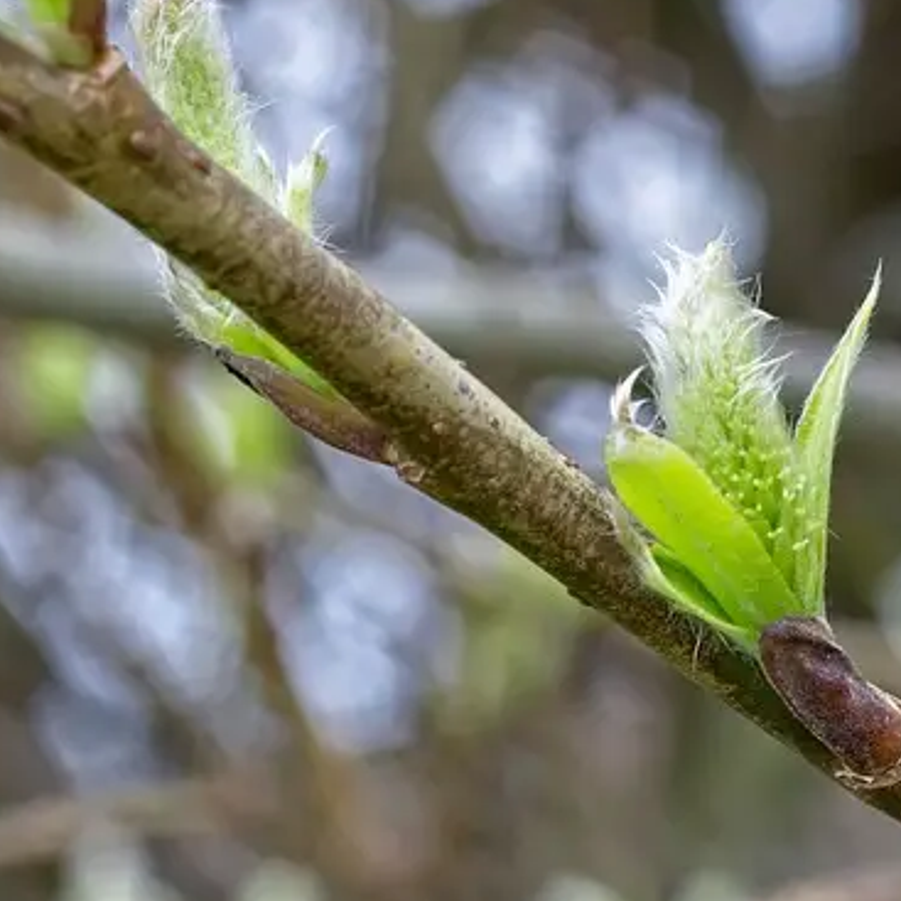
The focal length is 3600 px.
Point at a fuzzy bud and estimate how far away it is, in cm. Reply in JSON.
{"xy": [730, 455], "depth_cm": 18.0}
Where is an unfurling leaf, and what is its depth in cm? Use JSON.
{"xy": [816, 462], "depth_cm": 18.3}
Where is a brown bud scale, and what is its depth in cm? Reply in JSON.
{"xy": [840, 703], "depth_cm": 17.6}
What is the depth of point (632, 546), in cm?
17.8
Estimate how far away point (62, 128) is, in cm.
16.0
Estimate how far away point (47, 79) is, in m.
0.160
